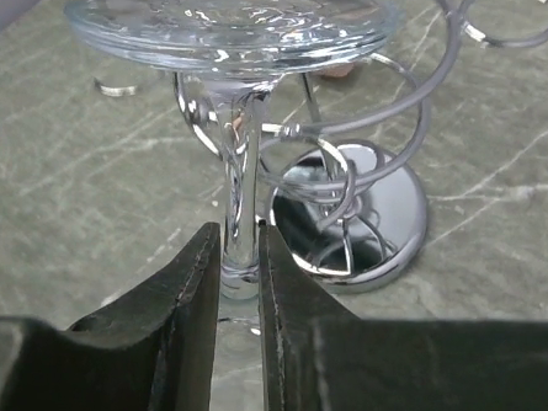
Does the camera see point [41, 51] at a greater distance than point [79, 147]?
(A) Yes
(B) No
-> A
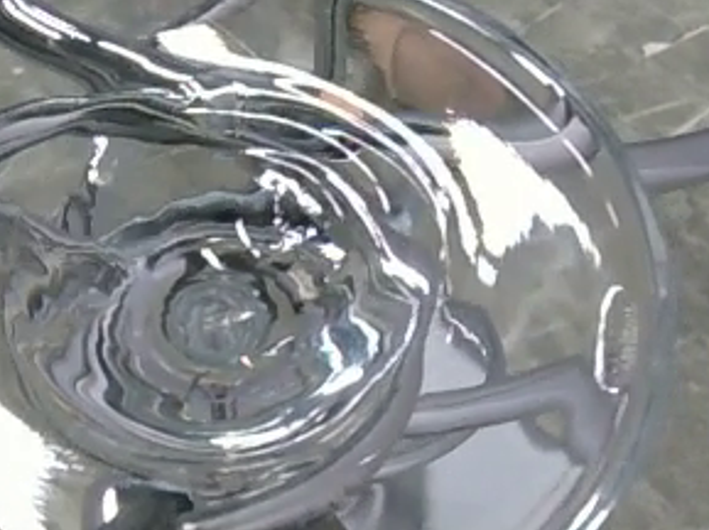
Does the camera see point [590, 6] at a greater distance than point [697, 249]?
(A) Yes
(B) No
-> A
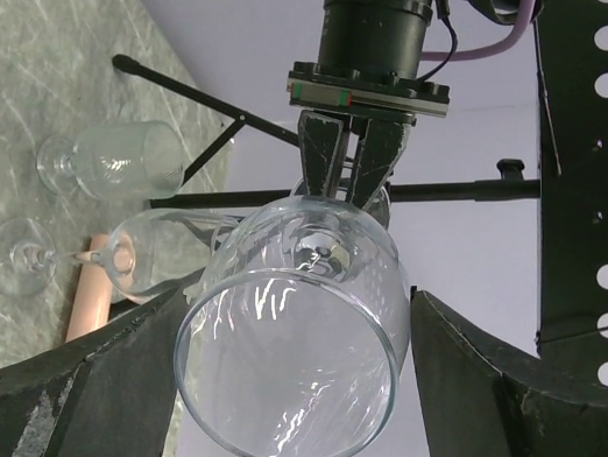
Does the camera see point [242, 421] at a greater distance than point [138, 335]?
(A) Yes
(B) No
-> A
